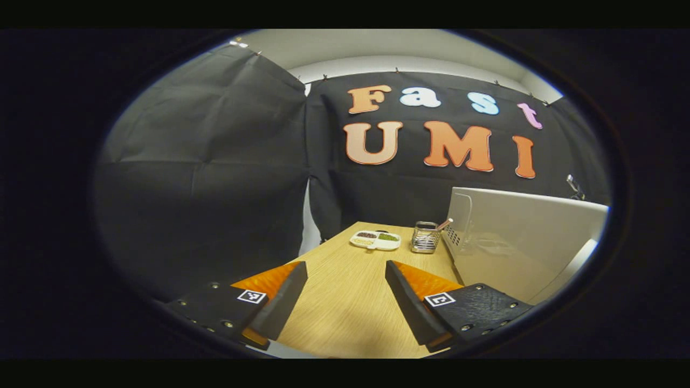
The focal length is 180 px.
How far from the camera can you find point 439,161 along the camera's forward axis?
767 mm

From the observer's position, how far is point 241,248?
68.8 centimetres

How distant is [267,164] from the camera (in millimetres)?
803

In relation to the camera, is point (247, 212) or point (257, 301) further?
point (247, 212)

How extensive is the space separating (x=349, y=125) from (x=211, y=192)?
838mm

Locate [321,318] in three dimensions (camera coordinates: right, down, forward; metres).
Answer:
(-0.041, 0.234, 0.227)

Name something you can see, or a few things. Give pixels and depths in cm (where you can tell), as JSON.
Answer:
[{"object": "bench", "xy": [345, 323], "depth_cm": 21.7}, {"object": "open door", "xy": [517, 242]}]

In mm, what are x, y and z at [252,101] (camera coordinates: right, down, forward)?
(-475, -563, 655)

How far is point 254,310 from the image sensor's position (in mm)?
61

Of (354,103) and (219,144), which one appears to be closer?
(219,144)

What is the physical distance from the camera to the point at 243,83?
0.57m

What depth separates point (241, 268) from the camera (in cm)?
67.2

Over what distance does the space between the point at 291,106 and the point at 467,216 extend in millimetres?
1141

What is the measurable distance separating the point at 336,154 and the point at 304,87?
0.73 meters

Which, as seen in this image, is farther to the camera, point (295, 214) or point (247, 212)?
point (295, 214)

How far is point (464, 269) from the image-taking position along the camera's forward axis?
1.017 feet

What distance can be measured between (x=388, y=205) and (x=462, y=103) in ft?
2.69

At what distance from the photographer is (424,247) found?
51.1cm
